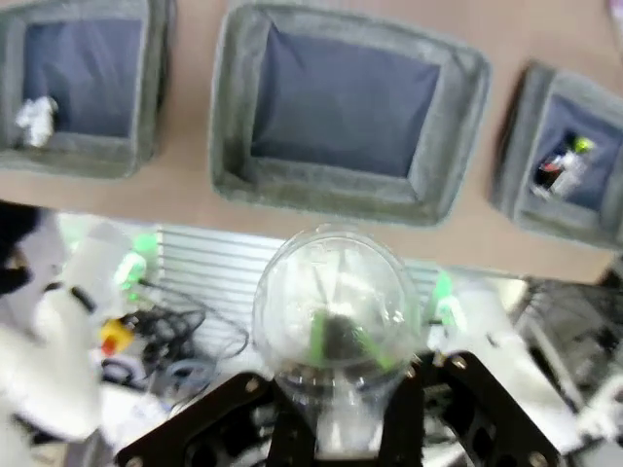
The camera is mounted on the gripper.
Question: Any cup in view? Write 1 for yes and 0 for no.
Answer: 1

Question: The spot at 222,376 is less than 1 meter from camera, true? Write 1 for yes and 0 for no.
Answer: 1

